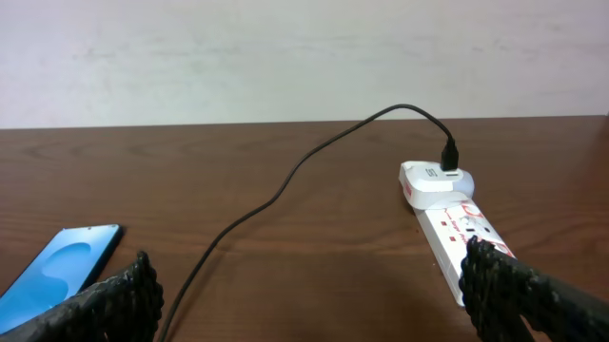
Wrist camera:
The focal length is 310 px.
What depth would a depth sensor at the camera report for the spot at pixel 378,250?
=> The depth is 32.4 cm.
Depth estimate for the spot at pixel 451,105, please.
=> Approximately 60.2 cm.
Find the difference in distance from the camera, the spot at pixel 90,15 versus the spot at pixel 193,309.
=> About 26.0 cm.
